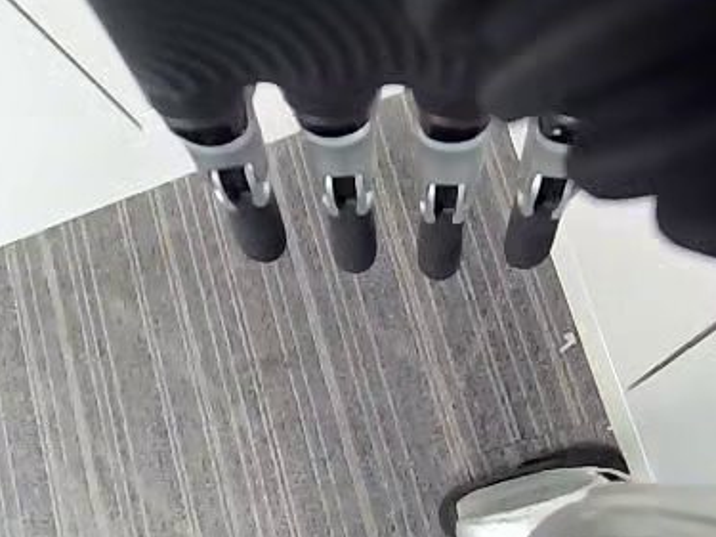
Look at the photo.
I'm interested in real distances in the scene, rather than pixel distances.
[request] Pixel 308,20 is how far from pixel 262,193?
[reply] Somewhere around 7.2 cm.
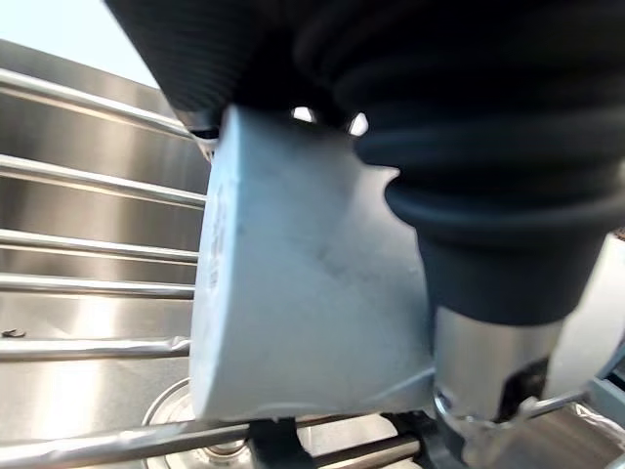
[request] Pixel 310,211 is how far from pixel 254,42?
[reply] Somewhere around 3.5 cm.
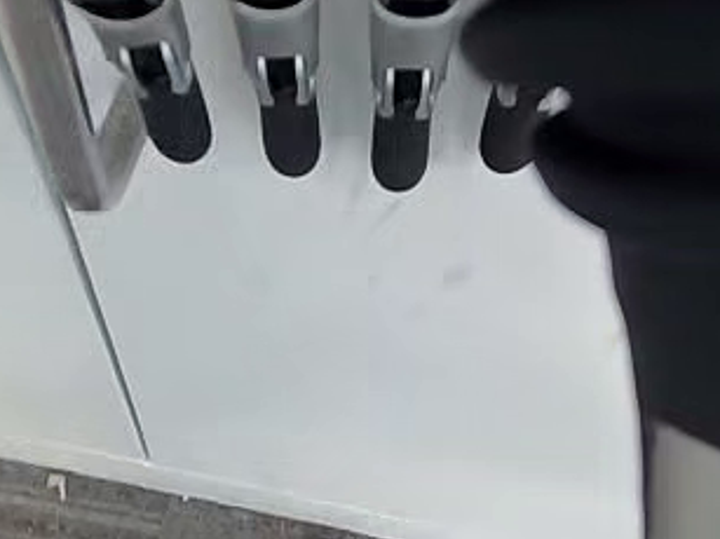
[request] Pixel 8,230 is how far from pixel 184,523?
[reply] Somewhere around 43.9 cm.
